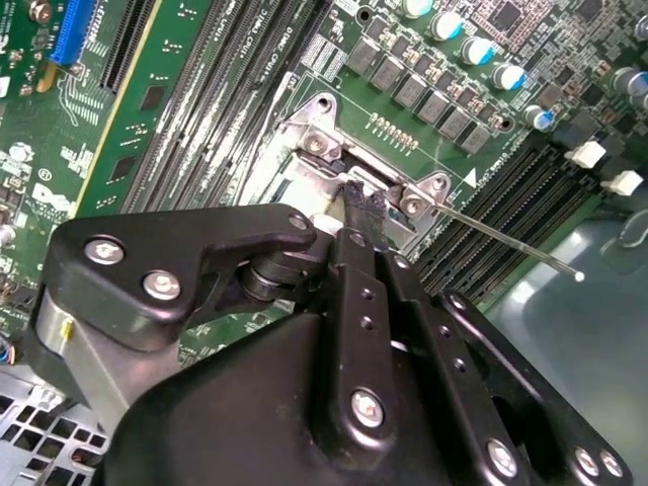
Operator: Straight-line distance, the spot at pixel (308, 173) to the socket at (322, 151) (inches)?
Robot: 0.4 inches
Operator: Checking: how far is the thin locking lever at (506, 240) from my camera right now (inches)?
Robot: 4.8 inches
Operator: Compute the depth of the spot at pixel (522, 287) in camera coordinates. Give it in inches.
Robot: 7.2 inches
